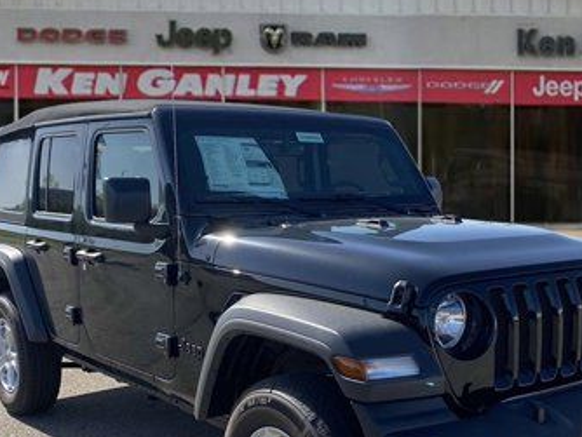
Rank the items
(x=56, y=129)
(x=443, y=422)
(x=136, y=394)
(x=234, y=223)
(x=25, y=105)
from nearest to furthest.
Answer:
(x=443, y=422)
(x=234, y=223)
(x=56, y=129)
(x=136, y=394)
(x=25, y=105)

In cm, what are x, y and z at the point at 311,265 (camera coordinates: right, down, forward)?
(8, 18, 380)

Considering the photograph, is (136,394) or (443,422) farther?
(136,394)

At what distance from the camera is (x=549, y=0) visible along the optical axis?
62.3 ft

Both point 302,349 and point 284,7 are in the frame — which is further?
point 284,7

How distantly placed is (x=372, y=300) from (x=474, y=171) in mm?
16049

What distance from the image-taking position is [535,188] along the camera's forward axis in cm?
1933

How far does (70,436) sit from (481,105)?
14541 millimetres

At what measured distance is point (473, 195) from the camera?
19.2 m

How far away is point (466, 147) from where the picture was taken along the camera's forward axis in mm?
19202

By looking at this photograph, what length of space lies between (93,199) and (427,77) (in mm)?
14406

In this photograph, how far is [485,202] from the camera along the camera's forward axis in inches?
759

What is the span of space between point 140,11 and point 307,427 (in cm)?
1596

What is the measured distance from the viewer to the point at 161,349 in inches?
181

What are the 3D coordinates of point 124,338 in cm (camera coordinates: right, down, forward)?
(-84, 61, 496)

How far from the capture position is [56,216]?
5738mm

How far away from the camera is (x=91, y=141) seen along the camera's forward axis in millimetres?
5435

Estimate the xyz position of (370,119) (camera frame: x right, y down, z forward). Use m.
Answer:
(0.45, -0.56, 5.57)

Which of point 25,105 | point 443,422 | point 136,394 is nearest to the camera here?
point 443,422

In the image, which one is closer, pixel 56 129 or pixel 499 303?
pixel 499 303

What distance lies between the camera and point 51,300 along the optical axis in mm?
5807

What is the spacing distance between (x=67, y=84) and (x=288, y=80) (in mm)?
4096

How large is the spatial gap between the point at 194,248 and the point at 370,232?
79 cm
